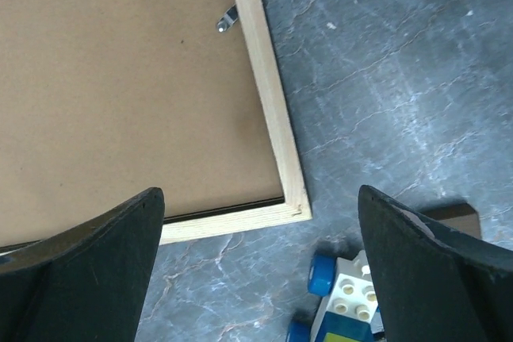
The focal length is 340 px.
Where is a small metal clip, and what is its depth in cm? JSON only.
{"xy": [224, 24], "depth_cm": 20.6}
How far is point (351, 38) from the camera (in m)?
0.21
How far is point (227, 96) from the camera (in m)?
0.22
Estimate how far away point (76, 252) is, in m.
0.08
